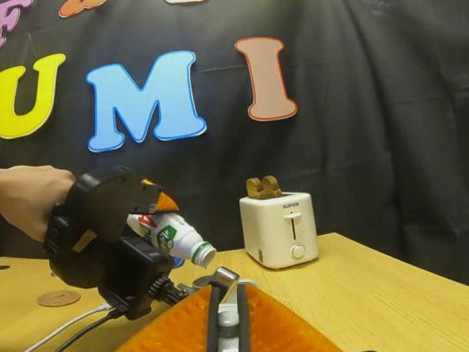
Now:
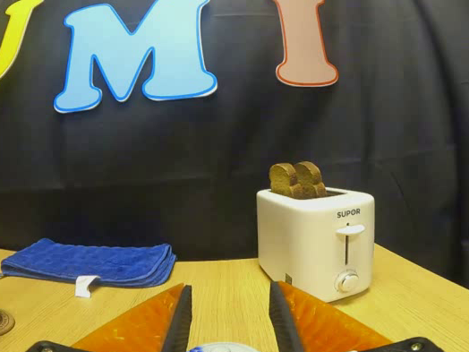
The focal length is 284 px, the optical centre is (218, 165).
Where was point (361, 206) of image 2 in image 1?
[300, 200]
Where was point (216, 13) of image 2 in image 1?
[201, 69]
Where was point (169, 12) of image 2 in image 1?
[167, 71]
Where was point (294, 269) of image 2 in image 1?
[262, 245]
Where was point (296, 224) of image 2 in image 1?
[259, 215]
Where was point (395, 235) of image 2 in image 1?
[350, 224]
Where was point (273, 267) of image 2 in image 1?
[253, 249]
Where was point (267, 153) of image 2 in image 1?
[246, 172]
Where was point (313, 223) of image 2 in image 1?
[268, 213]
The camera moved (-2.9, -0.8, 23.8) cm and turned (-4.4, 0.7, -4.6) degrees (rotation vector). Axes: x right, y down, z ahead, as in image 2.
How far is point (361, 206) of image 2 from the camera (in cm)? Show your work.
Same point in image 1: (300, 200)
Lens distortion: too large to triangulate
Estimated depth: about 32.4 cm
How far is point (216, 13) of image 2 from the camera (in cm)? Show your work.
Same point in image 1: (201, 69)
Lens distortion: too large to triangulate
Estimated depth: about 58.2 cm
